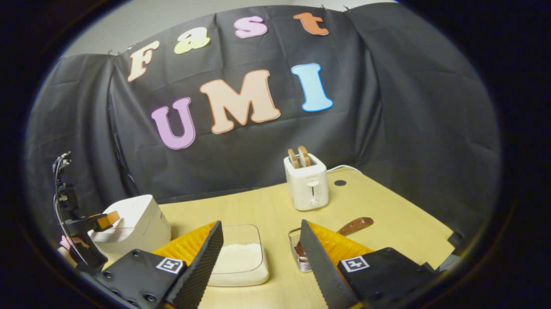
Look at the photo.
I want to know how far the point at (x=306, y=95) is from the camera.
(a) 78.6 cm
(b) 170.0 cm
a
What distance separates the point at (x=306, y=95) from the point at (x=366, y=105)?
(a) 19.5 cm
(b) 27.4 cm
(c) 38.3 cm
c
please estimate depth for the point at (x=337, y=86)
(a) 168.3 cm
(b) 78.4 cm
b
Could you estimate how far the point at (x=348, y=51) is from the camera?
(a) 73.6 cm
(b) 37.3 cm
a
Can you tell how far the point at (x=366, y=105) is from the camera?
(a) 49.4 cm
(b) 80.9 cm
b
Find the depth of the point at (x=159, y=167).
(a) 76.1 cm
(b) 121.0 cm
a
